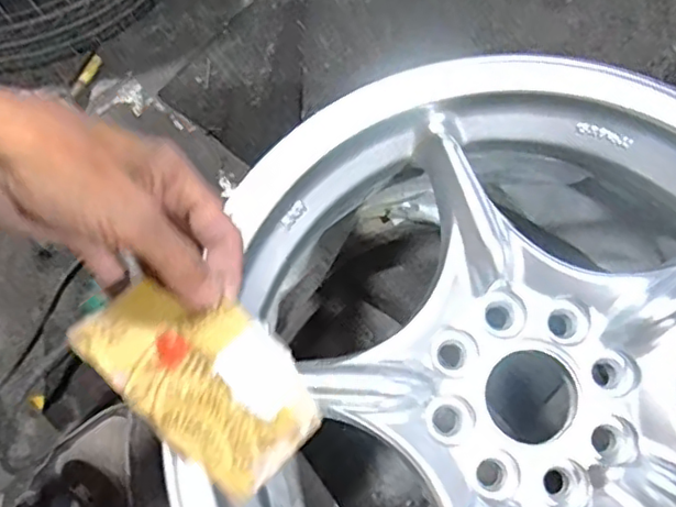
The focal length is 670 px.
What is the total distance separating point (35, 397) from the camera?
2.236 ft

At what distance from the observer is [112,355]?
0.31 metres

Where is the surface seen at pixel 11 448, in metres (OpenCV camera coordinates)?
(-0.328, 0.196, 0.668)

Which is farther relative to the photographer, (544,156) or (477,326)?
(544,156)

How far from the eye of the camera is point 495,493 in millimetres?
382

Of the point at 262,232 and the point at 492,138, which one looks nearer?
the point at 262,232

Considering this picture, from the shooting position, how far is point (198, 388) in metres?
0.31

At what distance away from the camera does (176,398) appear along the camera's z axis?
30.7 cm

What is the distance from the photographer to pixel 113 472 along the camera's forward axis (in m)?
0.61

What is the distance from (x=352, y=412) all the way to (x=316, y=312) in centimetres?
32.3

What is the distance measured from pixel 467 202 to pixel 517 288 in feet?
0.20

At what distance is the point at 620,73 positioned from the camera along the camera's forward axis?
1.343 ft

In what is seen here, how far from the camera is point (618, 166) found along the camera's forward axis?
1.463ft

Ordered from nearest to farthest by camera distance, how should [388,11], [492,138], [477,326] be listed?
1. [477,326]
2. [492,138]
3. [388,11]

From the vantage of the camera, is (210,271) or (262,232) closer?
(210,271)

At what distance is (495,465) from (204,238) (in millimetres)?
218

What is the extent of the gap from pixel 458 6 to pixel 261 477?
0.72 meters

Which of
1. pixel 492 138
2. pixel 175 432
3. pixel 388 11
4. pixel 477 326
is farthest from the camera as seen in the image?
pixel 388 11

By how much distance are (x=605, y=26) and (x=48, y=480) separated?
2.685 feet

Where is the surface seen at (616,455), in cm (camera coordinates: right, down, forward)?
(16.2, 11.8, 39.2)

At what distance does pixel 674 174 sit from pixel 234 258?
0.964 feet

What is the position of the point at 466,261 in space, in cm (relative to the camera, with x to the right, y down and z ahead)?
(7.7, 0.5, 40.0)

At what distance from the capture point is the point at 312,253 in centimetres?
52.4
